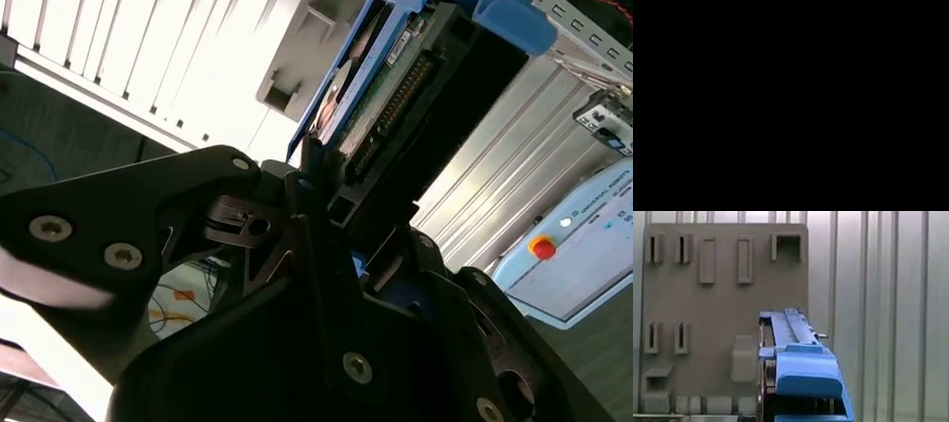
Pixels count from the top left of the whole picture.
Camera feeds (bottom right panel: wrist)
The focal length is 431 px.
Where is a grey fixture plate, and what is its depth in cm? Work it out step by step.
Position in the image: (727, 302)
Edge pixels: (722, 412), (725, 222)
Size in the image = √((725 - 722)² + (412 - 222)²) = 190 px
Actual size ≈ 23.9 cm
Depth = focal length × actual size / size in the image = 431 × 23.9 / 190 = 54.2 cm
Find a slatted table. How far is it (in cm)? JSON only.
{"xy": [943, 293], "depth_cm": 55.3}
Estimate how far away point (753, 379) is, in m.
0.40
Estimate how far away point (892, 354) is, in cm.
55.0
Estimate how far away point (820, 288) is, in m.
0.55
